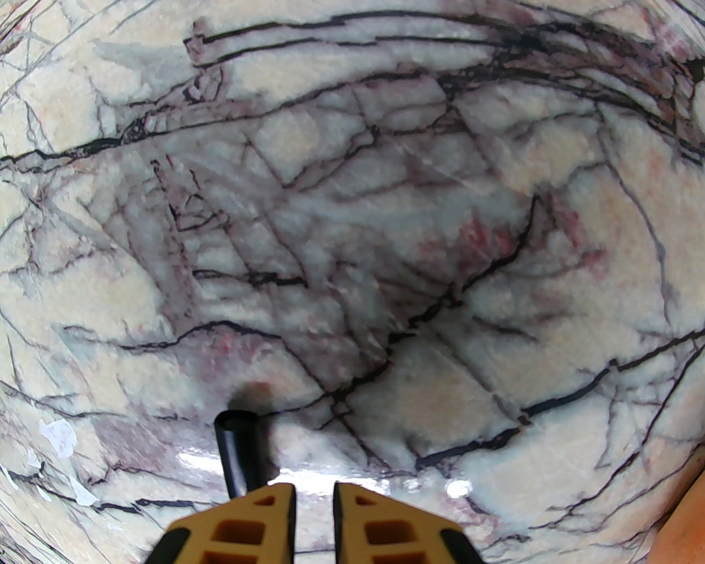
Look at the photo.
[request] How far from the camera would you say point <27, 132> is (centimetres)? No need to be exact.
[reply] 13 cm
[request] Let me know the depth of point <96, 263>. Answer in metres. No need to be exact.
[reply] 0.13 m
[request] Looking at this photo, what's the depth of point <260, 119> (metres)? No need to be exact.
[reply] 0.11 m
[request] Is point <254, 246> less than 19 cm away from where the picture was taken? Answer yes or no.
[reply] yes
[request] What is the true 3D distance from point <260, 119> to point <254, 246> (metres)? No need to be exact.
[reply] 0.04 m
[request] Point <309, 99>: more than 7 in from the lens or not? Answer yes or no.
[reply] no
